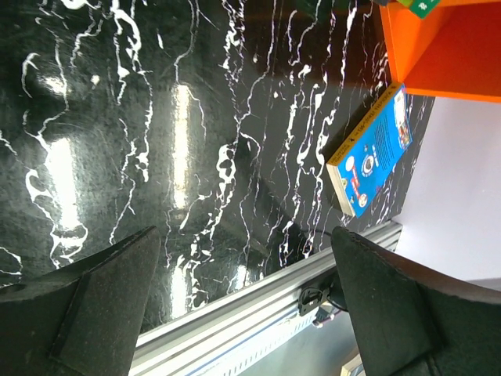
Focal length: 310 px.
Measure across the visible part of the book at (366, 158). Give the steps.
Actual size ≈ 20.5 cm
Opposite edges: (337, 198), (406, 106)
Apparent size = √((406 − 337)² + (198 − 106)²) = 115 px
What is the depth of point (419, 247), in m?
0.778
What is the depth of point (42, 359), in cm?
6.6
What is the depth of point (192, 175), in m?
0.305
